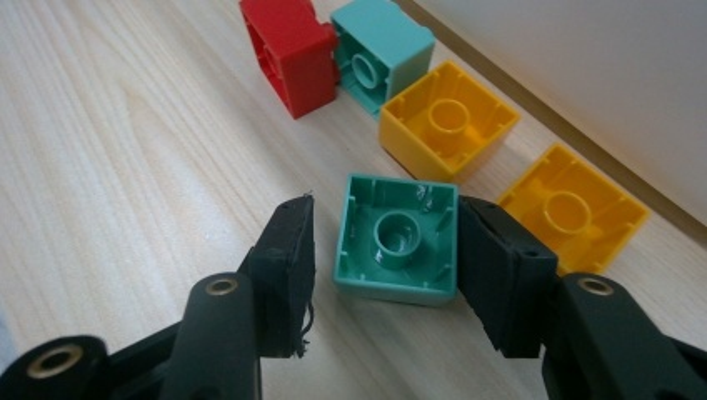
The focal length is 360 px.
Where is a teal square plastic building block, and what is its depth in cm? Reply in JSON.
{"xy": [381, 200], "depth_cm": 9.7}
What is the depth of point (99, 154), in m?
0.135
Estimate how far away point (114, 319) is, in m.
0.111
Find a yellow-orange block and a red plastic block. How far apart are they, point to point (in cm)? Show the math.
Yellow-orange block: at (446, 119), depth ≈ 12.0 cm
Red plastic block: at (292, 40), depth ≈ 11.5 cm
Difference in the image plane ≈ 5.6 cm
Depth difference = 12.0 - 11.5 = 0.5 cm
Straight-line distance = sqrt(difference in the image plane^2 + depth difference^2) = sqrt(5.6^2 + 0.5^2) = 5.6 cm
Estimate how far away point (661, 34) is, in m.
0.088
